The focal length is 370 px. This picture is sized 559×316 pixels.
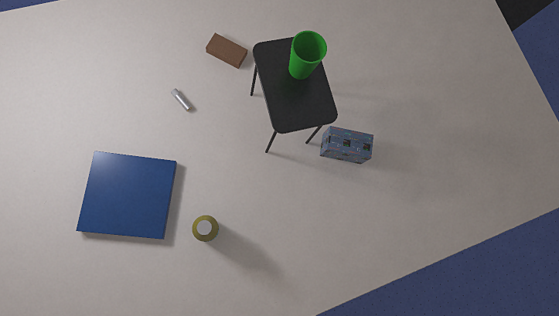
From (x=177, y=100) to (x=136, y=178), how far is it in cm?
22.4

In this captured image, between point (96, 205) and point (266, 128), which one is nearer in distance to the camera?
point (96, 205)

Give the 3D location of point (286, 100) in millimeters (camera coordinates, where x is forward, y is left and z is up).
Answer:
(747, -15, 119)

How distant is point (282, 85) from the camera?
2.468 ft

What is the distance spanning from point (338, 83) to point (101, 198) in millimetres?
676

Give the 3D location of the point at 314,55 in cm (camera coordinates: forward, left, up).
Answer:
(73.2, -7.0, 20.6)

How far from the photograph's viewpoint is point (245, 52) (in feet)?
3.230

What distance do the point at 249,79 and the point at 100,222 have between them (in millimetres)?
507

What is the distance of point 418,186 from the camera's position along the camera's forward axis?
1002 millimetres

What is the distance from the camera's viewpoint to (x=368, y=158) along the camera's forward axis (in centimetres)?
92.2

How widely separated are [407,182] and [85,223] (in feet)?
2.647

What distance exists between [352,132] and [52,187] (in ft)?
2.405

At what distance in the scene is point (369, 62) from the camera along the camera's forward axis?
1.065m

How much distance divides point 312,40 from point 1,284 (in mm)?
842

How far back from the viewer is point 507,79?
1.121 m

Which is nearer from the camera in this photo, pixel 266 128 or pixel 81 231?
pixel 81 231

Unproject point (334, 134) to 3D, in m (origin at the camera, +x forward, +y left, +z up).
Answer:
(0.921, -0.138, 0.059)

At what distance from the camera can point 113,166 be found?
874 millimetres

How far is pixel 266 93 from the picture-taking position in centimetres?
74.4

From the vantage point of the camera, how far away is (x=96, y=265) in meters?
0.849
